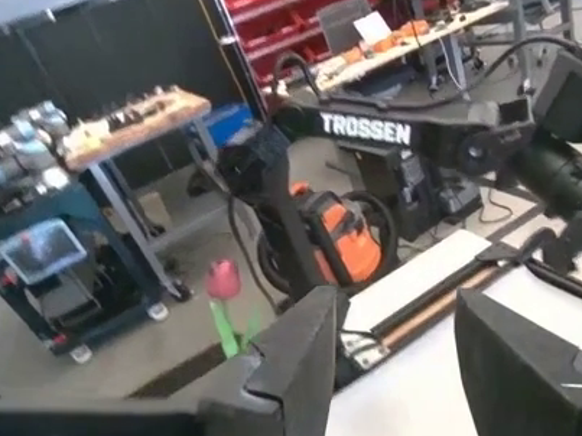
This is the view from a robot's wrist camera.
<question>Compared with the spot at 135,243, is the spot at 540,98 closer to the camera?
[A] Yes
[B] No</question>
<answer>[A] Yes</answer>
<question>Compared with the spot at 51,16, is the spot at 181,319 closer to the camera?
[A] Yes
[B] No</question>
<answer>[A] Yes</answer>
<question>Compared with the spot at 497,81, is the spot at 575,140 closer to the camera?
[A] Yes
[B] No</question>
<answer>[A] Yes</answer>
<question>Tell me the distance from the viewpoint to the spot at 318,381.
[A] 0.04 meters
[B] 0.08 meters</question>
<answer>[B] 0.08 meters</answer>
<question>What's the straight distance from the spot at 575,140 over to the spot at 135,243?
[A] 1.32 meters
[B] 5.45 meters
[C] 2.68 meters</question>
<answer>[C] 2.68 meters</answer>
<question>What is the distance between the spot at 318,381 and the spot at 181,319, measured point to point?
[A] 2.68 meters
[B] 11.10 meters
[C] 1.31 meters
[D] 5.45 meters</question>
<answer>[A] 2.68 meters</answer>
